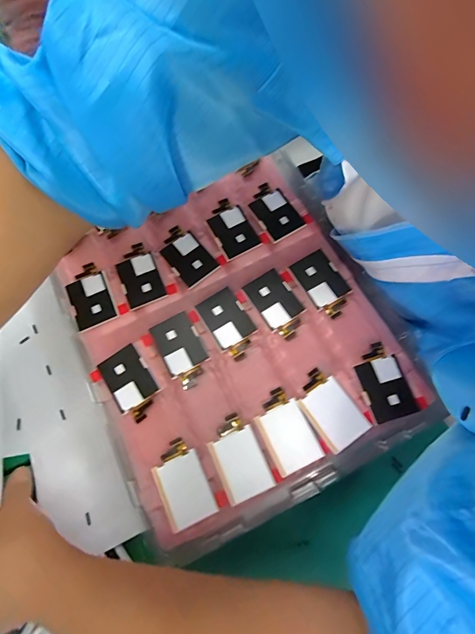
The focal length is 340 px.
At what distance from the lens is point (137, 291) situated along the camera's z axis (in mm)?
295

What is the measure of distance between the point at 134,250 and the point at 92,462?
194 mm

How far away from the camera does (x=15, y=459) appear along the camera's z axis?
1.033 ft

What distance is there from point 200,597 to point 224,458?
0.081 metres

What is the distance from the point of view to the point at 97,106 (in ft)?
0.542

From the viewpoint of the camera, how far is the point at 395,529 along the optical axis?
0.503 feet

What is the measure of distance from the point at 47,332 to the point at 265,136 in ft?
0.924

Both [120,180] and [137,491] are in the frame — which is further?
[137,491]

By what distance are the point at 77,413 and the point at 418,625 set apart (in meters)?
0.297

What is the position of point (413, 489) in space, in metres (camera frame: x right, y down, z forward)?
(0.087, 0.086, 0.168)

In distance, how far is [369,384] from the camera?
0.856ft

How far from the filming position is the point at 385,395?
257mm

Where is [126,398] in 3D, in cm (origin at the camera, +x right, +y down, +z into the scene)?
(-8.8, 6.4, 26.9)

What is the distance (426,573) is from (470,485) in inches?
1.79

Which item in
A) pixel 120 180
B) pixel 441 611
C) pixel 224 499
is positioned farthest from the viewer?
pixel 224 499

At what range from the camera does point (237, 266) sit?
0.303 metres

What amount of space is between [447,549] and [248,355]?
174 millimetres

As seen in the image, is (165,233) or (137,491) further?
(165,233)

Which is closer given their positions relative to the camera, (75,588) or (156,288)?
(75,588)

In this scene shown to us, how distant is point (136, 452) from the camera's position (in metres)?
0.260

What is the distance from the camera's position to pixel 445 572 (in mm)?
129

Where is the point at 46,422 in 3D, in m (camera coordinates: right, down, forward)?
(-0.184, 0.102, 0.325)

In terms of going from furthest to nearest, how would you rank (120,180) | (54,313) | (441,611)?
(54,313) → (120,180) → (441,611)
